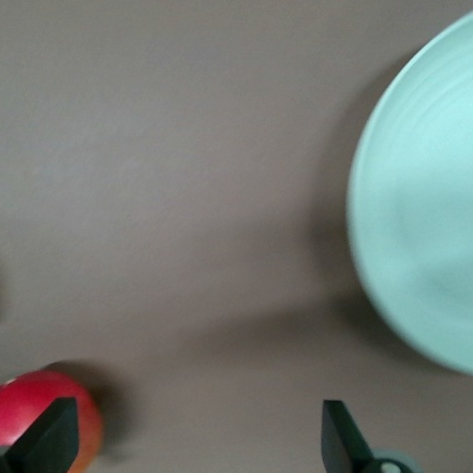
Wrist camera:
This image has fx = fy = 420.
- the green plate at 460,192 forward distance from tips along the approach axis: 11.1 centimeters
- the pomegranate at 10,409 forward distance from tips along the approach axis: 7.5 centimeters
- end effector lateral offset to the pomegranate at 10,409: 11.8 centimeters left
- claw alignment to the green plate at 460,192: 15.9 centimeters right, 8.9 centimeters up
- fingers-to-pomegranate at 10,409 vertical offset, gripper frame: 3.8 centimeters down
